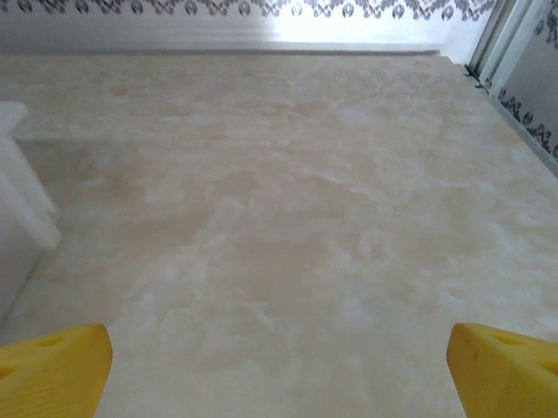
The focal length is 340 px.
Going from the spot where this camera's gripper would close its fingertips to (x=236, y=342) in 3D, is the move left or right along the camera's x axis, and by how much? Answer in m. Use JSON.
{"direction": "left", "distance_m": 0.022}

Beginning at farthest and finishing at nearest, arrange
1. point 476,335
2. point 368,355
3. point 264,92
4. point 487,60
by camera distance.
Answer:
point 487,60 → point 264,92 → point 368,355 → point 476,335

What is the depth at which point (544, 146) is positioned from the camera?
36.4 centimetres

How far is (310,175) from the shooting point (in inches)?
10.32

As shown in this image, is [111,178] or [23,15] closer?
[111,178]

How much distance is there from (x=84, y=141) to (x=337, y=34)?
1.014ft

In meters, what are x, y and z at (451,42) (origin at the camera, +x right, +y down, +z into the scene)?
(0.216, -0.214, 0.427)

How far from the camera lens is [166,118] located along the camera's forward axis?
0.306 meters

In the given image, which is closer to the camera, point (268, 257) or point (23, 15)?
point (268, 257)

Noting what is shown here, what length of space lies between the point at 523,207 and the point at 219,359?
23.4 centimetres

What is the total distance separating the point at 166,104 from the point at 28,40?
0.222m

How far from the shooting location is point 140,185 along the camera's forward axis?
0.248 metres

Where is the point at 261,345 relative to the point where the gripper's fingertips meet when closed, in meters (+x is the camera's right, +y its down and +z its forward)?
(-0.009, 0.032, 0.081)

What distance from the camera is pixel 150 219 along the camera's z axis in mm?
228

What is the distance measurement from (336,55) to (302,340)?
14.32 inches

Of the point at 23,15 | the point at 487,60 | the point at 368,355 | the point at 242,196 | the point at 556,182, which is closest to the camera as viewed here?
the point at 368,355

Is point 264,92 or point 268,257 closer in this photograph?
point 268,257

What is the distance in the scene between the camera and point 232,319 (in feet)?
0.601

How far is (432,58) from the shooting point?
0.411 metres

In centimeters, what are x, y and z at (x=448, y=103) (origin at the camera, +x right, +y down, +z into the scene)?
(17.1, -11.0, 34.3)

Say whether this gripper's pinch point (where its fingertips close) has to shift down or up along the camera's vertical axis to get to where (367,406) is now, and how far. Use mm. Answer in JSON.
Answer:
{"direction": "down", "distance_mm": 54}

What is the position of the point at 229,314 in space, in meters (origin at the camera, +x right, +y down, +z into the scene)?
(-0.027, 0.055, 0.185)

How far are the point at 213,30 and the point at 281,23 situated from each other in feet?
0.263

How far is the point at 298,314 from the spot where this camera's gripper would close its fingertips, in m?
0.096

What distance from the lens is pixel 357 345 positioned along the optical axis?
0.578ft

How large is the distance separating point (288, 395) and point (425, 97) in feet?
1.033

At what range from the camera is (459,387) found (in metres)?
0.090
